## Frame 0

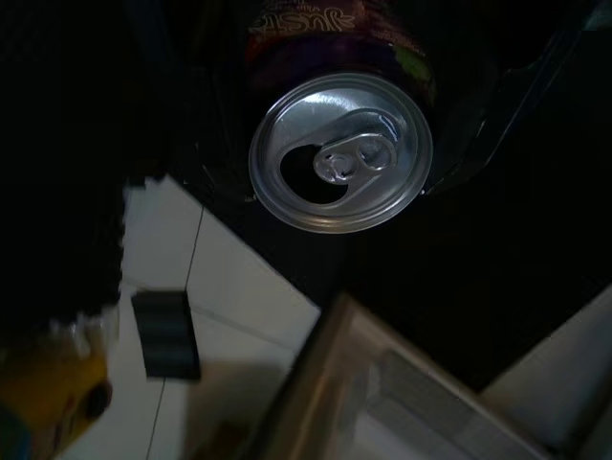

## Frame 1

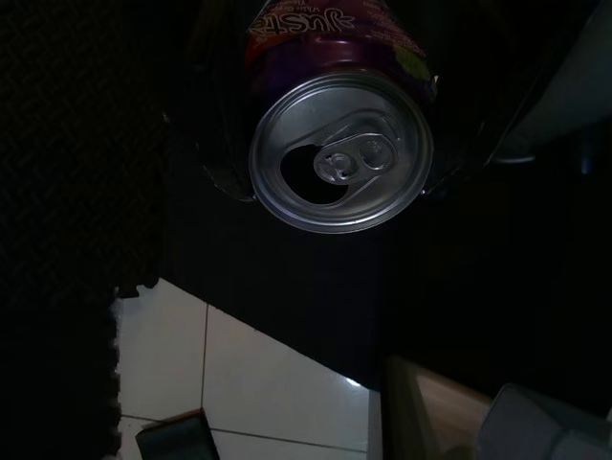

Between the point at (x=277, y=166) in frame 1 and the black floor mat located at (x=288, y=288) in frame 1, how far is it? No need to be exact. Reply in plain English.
It comes to 53 centimetres.

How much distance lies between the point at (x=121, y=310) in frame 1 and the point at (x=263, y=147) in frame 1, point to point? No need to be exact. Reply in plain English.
I get 66 centimetres.

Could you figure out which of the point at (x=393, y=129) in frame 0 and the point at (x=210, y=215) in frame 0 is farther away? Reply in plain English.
The point at (x=210, y=215) in frame 0 sits farther back.

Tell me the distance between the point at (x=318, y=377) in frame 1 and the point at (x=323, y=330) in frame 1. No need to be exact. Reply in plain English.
Estimated: 8 centimetres.

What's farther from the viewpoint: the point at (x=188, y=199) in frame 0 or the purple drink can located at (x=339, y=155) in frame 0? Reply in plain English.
The farther one is the point at (x=188, y=199) in frame 0.

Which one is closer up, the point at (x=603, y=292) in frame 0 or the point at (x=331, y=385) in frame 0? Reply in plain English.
The point at (x=331, y=385) in frame 0 is nearer the lens.

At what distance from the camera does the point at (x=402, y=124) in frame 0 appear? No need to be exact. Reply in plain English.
Looks like 8 centimetres.

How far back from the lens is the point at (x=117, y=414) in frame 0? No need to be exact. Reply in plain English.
Around 92 centimetres.

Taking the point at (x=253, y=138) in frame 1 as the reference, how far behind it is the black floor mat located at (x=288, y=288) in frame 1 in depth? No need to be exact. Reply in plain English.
The gap is 53 centimetres.

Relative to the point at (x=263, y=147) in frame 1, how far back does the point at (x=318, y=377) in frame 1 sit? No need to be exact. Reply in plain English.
53 centimetres.

